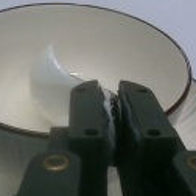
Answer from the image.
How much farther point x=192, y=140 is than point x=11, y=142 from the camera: 81 millimetres.
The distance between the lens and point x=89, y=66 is 207 millimetres.
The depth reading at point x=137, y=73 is 194 millimetres.
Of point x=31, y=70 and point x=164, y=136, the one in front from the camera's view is point x=164, y=136.
